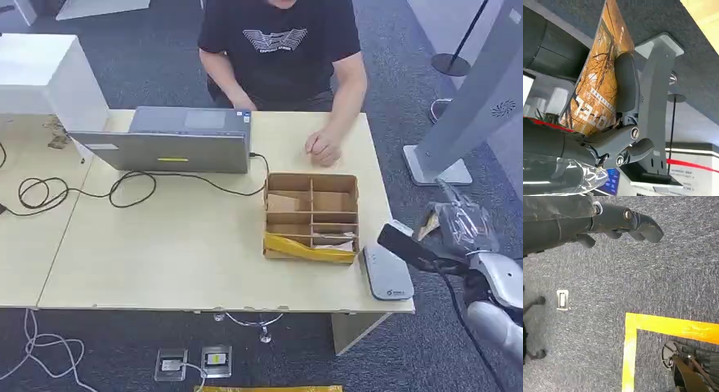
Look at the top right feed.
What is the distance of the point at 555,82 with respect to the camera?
2635mm

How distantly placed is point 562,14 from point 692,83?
1.48 m

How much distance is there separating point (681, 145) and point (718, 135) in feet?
5.31

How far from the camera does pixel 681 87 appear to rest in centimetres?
212.9

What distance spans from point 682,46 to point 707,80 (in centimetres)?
64.8

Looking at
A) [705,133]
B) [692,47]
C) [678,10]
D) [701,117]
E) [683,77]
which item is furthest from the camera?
[705,133]

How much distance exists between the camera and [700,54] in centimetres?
150.5

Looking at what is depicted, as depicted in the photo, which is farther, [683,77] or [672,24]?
[683,77]

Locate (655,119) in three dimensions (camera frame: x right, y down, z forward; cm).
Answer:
(23.6, 15.0, 121.6)

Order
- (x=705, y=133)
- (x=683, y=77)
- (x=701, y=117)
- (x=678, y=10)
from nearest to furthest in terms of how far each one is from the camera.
(x=678, y=10), (x=683, y=77), (x=701, y=117), (x=705, y=133)

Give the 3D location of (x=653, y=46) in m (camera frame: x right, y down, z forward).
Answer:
(0.261, -0.426, 1.452)

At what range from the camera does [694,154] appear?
5.20 metres

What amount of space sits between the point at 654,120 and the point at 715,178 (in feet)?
15.35

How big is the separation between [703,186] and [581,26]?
5075 mm

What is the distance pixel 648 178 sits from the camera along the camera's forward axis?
1013mm

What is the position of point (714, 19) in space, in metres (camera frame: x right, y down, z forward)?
(0.137, -0.115, 0.259)

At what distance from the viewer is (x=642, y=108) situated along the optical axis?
4.050ft

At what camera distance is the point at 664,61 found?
1375 mm

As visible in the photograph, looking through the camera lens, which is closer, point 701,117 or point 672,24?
point 672,24

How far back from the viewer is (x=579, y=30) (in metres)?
1.48

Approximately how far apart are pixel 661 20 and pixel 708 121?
2546mm

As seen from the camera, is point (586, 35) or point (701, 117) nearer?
point (586, 35)

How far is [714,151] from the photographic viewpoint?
493.9cm
